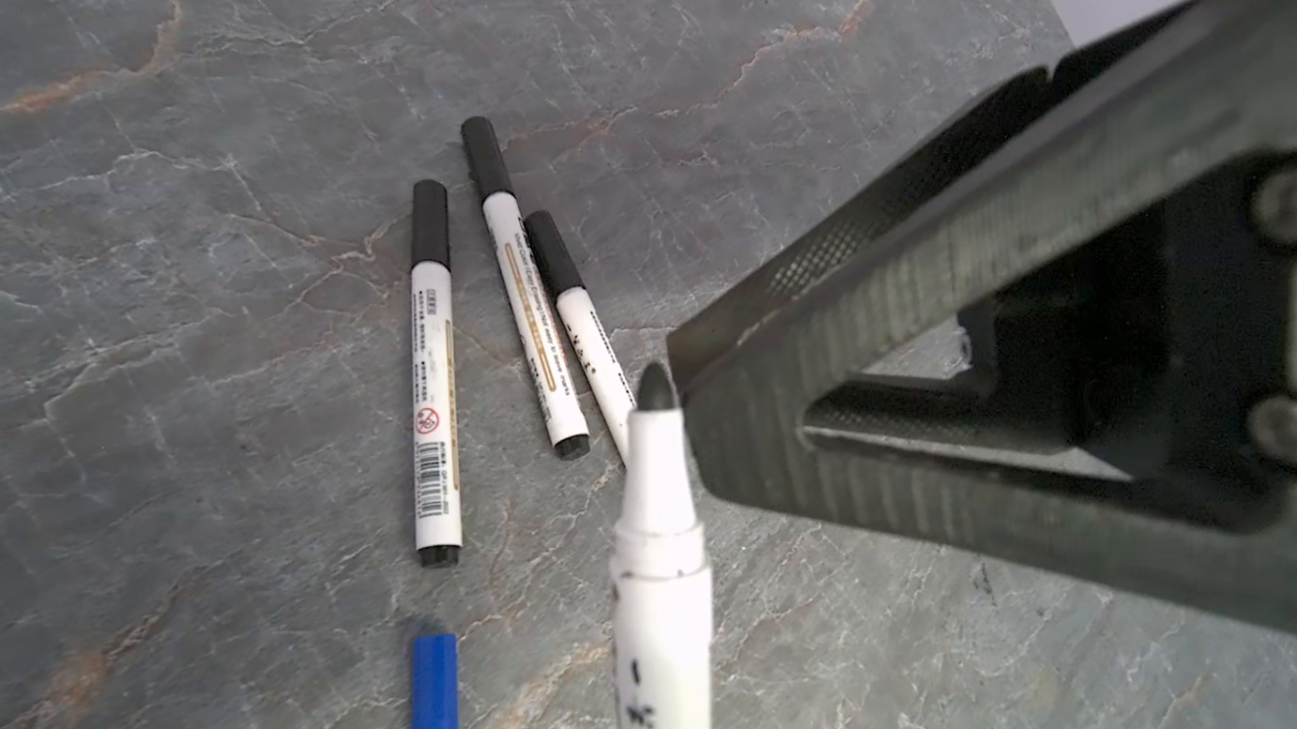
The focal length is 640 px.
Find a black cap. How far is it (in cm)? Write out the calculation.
Position in the image: (476, 130)
Edge pixels: (472, 118), (495, 193)
Apparent size = sqrt((495 - 472)**2 + (193 - 118)**2) = 78 px
Physical size ~ 3.2 cm
Distance from the camera = focal length * physical size / apparent size = 640 * 3.2 / 78 = 26.3 cm
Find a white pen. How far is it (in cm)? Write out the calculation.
Position in the image: (657, 560)
Edge pixels: (617, 699), (711, 697)
Apparent size = sqrt((711 - 617)**2 + (699 - 697)**2) = 94 px
Physical size ~ 1.2 cm
Distance from the camera = focal length * physical size / apparent size = 640 * 1.2 / 94 = 8.2 cm
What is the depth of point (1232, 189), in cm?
6.4
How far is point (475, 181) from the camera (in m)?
0.259
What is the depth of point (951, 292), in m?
0.071
